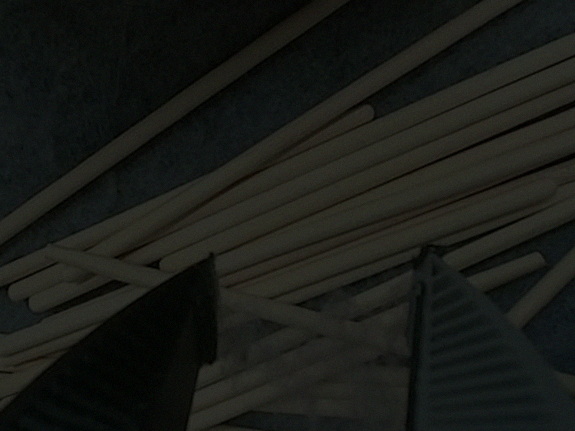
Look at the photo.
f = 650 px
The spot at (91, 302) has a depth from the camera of 19cm.
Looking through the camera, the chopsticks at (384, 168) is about 18cm away.
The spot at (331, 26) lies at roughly 18cm from the camera.
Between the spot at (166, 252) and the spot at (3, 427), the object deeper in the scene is the spot at (166, 252).
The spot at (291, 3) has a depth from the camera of 17cm.
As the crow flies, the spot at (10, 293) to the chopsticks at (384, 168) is 11cm.
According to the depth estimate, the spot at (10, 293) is 19cm from the camera.
